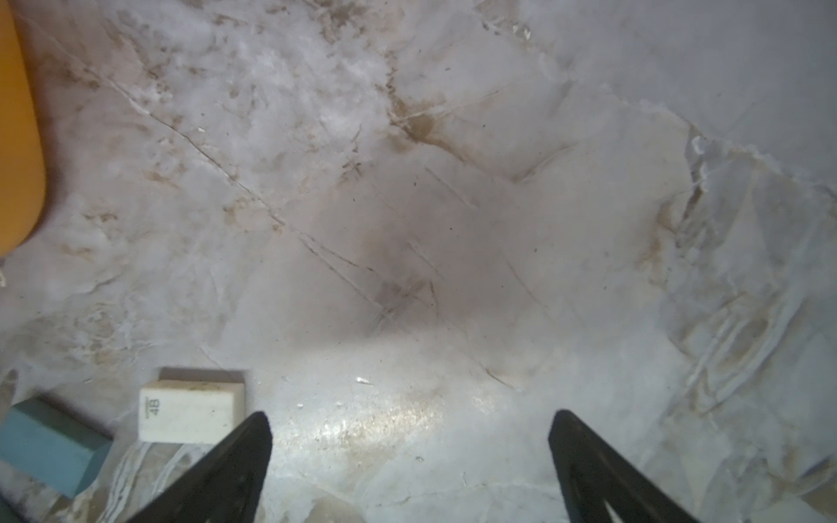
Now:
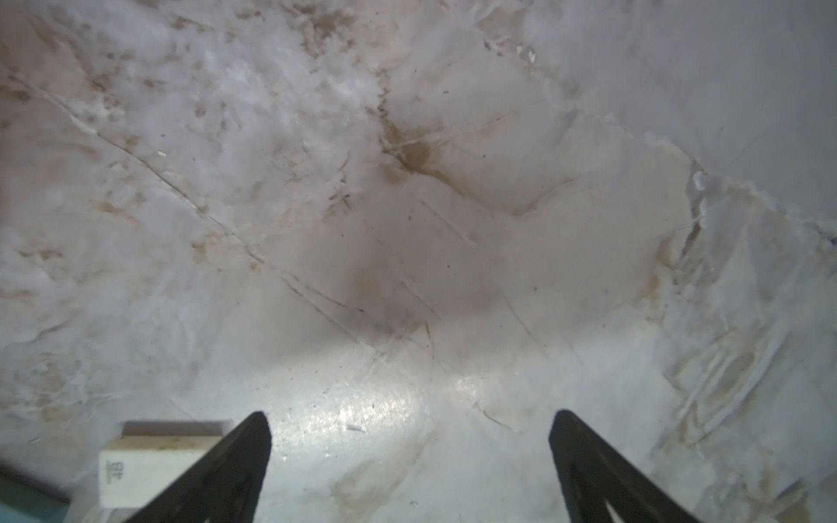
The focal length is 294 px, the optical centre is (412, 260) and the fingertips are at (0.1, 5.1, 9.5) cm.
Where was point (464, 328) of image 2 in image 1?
[467, 288]
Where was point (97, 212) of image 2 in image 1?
[147, 180]
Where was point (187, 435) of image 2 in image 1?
[214, 381]
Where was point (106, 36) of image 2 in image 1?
[160, 34]
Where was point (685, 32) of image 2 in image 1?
[677, 6]
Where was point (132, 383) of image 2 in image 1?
[169, 332]
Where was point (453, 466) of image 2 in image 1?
[457, 424]
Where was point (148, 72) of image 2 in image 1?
[193, 61]
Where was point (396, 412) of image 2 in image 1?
[403, 367]
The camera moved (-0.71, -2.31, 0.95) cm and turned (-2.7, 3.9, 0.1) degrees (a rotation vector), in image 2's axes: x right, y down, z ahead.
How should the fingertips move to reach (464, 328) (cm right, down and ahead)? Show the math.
Same point in image 1: (467, 288)
Lens distortion: small
With the camera's turn undone = (467, 288) rotated by (2.7, -3.9, -0.1) degrees = (446, 274)
Shift in y = 274 - 328 = -54 px
Pixels from centre = 274 - 260 = 14 px
Depth = (focal length * move down - pixels from centre * move ahead) / shift = (294 * (-2.31) - 14 * 0.95) / (-54) = (-679.14 - 13.3) / (-54) = -692.44 / (-54) = 12.8 cm
Right of the camera ≈ 2.3 cm
Down from the camera ≈ 2.8 cm
Offset = (right, down, depth) - fingertips = (2.3, 2.8, 12.8) - (0.1, 5.1, 9.5) = (2.2, -2.3, 3.3) cm
If I closed now, would that point be between the fingertips? no
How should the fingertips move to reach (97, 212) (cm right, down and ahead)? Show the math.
Same point in image 1: (147, 180)
Lens distortion: small, but non-square pixels can throw off triangulation
Depth by eye ≈ 12.0 cm
Right of the camera ≈ -12.9 cm
Down from the camera ≈ -1.8 cm
Offset = (right, down, depth) - fingertips = (-12.9, -1.8, 12.0) - (0.1, 5.1, 9.5) = (-13.0, -6.9, 2.5) cm
If I closed now, would that point be between the fingertips? no
